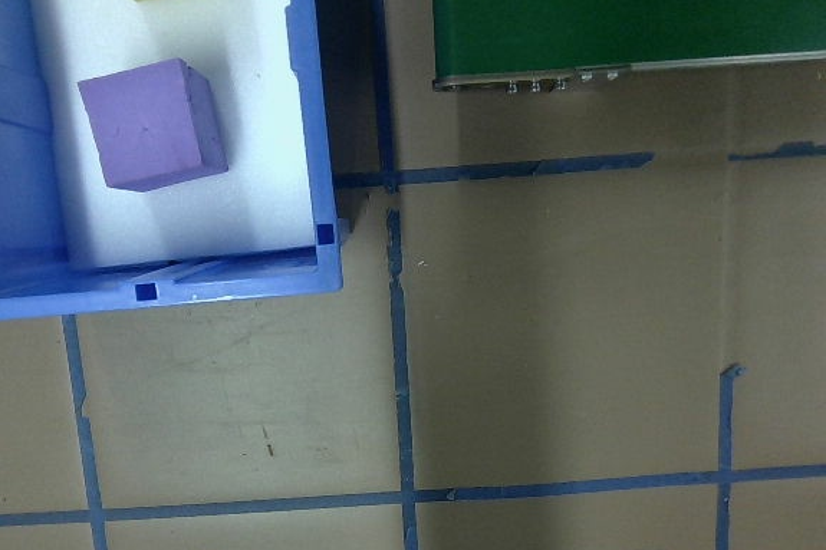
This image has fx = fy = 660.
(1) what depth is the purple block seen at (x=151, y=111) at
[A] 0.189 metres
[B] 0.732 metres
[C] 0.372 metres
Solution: C
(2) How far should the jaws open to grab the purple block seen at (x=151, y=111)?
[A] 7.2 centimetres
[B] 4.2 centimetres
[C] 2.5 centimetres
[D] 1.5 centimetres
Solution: A
